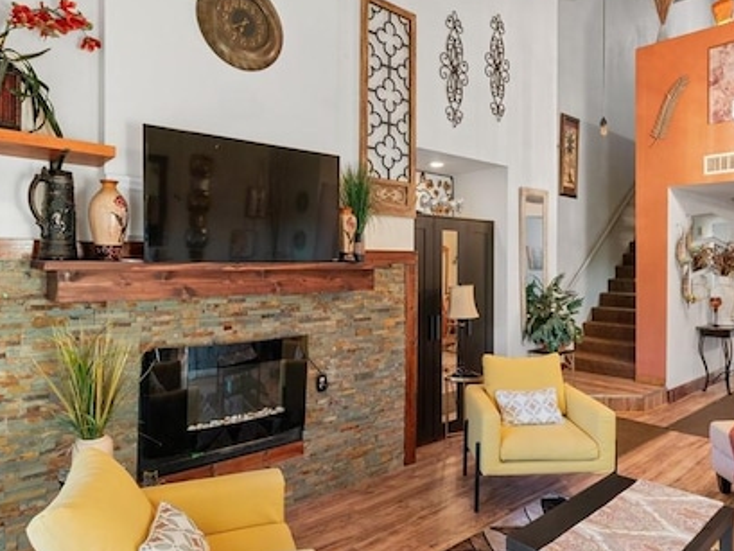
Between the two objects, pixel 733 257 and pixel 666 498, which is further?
pixel 733 257

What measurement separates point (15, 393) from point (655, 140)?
19.3ft

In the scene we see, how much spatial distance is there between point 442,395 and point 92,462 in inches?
124

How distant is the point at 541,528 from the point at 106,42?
291 centimetres

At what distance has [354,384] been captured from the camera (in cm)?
368

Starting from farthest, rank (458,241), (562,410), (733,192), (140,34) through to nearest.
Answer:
(733,192) → (458,241) → (562,410) → (140,34)

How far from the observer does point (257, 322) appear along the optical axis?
10.6 ft

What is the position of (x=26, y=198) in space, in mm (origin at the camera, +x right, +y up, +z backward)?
(-1483, 331, -2570)

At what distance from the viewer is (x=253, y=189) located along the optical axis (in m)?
3.03

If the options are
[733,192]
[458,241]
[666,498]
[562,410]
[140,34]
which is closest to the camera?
[666,498]

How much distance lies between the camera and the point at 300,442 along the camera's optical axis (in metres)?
3.40

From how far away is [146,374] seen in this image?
287cm

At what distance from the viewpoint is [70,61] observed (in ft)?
8.87

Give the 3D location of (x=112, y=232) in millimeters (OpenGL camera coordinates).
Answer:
(-1126, 185, -2572)

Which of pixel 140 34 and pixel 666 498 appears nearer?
pixel 666 498

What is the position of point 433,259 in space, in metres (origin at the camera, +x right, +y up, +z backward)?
(0.57, 0.13, -4.51)

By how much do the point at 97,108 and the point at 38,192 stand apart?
512 millimetres

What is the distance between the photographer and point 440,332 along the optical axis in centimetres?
460

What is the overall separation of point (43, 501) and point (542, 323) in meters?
3.96

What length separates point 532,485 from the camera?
350 centimetres

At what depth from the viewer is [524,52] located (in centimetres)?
502

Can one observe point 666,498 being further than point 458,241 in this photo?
No

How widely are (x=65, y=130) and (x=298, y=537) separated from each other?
7.67 feet
